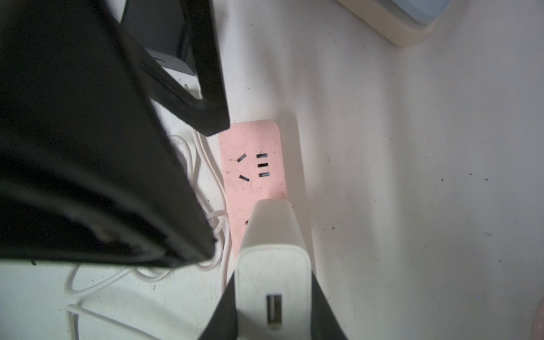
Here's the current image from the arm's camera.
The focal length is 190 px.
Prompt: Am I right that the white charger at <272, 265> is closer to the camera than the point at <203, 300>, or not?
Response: yes

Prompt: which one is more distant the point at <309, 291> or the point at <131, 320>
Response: the point at <131, 320>

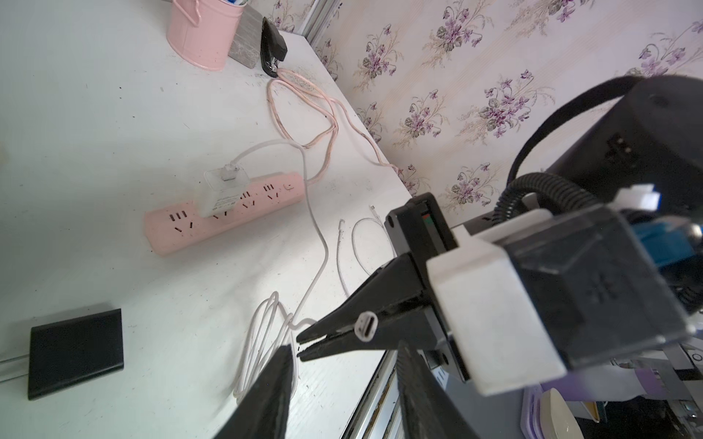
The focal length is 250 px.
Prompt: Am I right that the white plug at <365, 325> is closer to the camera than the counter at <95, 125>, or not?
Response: yes

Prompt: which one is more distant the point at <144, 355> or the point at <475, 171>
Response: the point at <475, 171>

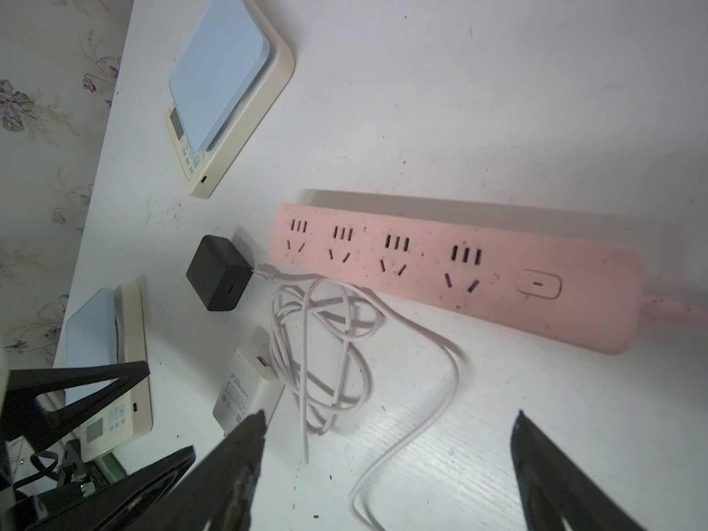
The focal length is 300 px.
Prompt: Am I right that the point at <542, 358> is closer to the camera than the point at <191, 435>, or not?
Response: yes

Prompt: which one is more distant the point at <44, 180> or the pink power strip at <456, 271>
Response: the point at <44, 180>

